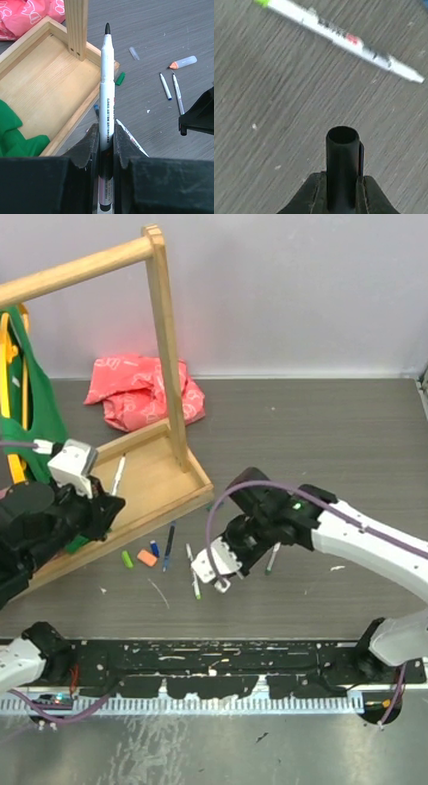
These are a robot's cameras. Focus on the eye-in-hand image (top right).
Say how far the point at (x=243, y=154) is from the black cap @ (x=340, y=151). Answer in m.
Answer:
about 0.149 metres
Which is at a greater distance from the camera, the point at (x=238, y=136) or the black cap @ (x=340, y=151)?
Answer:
the point at (x=238, y=136)
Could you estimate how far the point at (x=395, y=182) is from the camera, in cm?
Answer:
about 31.0 centimetres
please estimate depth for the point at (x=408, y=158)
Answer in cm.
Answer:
about 30.8 centimetres
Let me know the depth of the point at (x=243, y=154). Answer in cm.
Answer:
about 26.6 centimetres
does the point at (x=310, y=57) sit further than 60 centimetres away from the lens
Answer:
no
